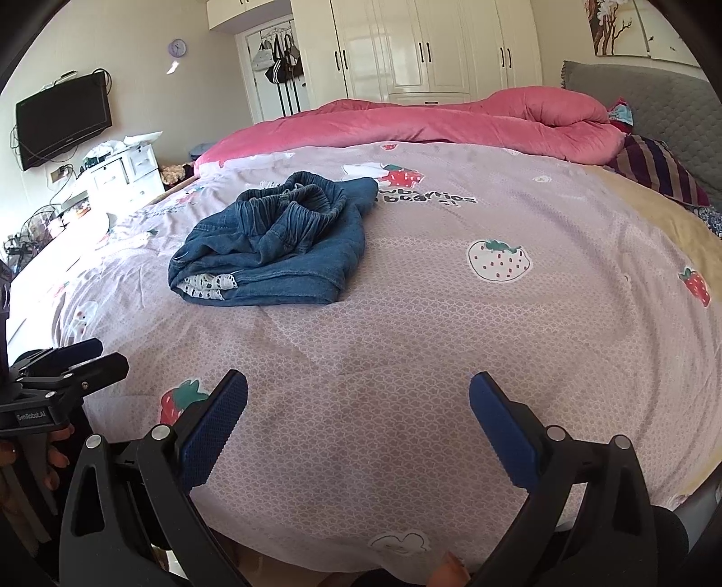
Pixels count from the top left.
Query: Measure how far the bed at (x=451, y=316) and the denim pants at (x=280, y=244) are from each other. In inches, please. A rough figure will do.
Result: Approximately 6 inches.
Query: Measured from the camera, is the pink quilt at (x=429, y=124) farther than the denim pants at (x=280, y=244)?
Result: Yes.
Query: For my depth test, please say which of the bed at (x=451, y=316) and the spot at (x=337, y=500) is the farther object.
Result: The bed at (x=451, y=316).
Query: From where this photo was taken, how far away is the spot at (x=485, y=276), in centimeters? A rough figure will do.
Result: Approximately 19 centimeters.
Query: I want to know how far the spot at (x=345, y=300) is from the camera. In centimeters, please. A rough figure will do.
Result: Approximately 20 centimeters.
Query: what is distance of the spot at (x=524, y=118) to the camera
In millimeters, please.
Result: Approximately 717 millimeters.
